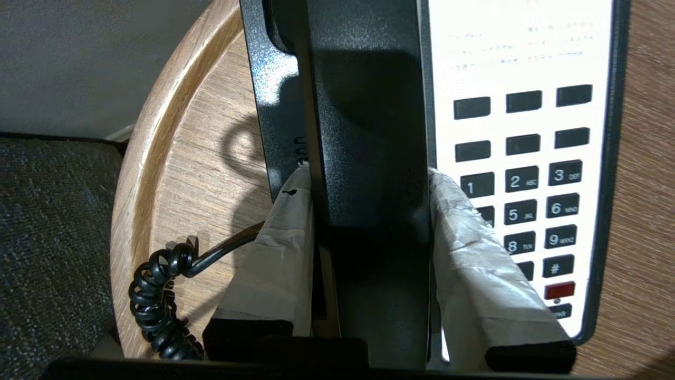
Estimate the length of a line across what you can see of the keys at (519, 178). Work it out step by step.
Real span ≈ 1.5 cm
Endpoints: (505, 181), (538, 176)
Span in pixels = √((538 − 505)² + (181 − 176)²) = 33 px
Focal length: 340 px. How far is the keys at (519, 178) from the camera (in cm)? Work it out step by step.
Distance = focal length × real span / span in pixels = 340 × 1.5 / 33 = 15.5 cm
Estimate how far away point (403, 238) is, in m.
0.091
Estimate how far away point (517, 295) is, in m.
0.062
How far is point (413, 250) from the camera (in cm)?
9.1
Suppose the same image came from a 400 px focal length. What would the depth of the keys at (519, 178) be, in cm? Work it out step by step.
Distance = focal length × real span / span in pixels = 400 × 1.5 / 33 = 18.2 cm
